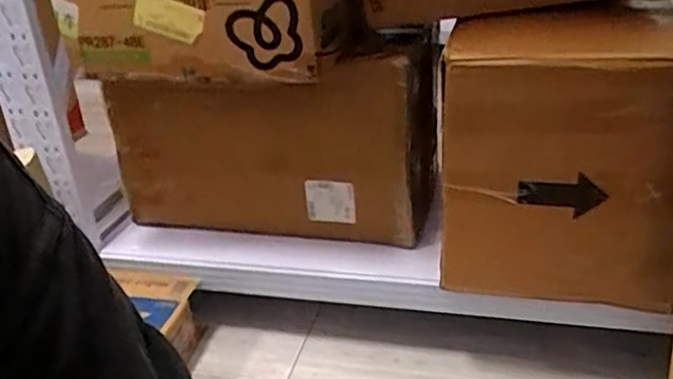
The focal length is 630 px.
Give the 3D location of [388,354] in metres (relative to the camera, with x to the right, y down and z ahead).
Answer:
(0.083, 0.262, 1.001)

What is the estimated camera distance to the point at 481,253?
3.222ft

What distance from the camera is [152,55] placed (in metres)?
0.877

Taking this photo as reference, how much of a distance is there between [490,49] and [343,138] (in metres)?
0.312

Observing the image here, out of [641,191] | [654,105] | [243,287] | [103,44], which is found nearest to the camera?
[654,105]

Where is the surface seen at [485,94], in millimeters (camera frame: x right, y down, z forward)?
(184, -118, 781)

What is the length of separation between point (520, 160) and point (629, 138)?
133 mm

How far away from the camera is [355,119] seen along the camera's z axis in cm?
97.5

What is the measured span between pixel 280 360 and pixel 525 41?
61.1 cm

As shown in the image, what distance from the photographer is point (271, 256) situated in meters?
1.034

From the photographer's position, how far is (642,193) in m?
0.781

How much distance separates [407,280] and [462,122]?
272 millimetres

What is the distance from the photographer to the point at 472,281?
1053 millimetres

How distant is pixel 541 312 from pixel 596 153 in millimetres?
249

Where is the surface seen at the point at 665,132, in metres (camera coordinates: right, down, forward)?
(0.382, -0.066, 0.733)

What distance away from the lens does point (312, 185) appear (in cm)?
102.7

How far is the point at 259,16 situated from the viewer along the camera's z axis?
82.1 cm

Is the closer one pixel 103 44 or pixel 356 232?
pixel 103 44

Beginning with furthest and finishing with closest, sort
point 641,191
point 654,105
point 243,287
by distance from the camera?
point 243,287 → point 641,191 → point 654,105

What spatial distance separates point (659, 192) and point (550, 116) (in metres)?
0.160

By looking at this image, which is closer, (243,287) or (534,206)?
(534,206)

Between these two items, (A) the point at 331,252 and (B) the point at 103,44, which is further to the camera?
(A) the point at 331,252

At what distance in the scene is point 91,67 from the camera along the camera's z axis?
0.919m
